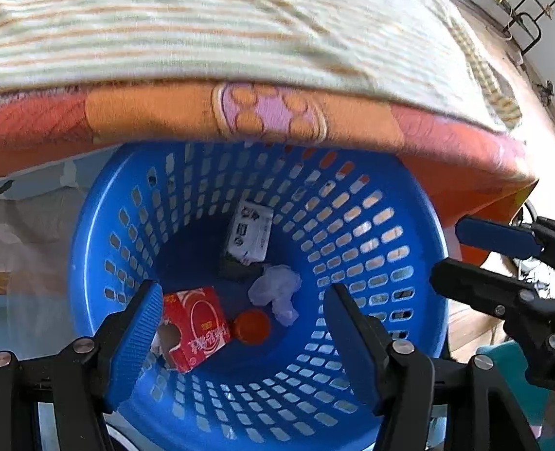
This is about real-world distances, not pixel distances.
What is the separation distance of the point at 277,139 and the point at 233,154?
12.8 centimetres

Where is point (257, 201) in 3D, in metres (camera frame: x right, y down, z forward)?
(-0.023, -0.028, 0.339)

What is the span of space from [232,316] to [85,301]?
0.26m

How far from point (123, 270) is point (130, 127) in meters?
0.14

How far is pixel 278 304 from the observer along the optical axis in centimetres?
38.6

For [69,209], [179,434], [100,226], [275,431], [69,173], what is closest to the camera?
[179,434]

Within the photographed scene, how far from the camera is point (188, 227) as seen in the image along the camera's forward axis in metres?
0.34

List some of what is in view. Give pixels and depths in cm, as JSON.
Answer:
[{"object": "blue basket", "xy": [425, 292], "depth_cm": 21.2}]

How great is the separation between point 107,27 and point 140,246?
0.19m

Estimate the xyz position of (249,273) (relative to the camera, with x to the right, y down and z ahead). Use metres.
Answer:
(-0.033, 0.059, 0.364)

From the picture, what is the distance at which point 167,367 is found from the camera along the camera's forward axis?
0.22m

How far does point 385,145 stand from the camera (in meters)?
0.15

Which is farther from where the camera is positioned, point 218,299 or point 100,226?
point 218,299

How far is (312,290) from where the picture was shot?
14.90 inches

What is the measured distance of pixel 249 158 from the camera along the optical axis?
0.26m

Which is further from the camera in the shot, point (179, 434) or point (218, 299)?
point (218, 299)

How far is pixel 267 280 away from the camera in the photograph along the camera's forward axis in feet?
1.27

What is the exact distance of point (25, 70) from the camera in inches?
3.28
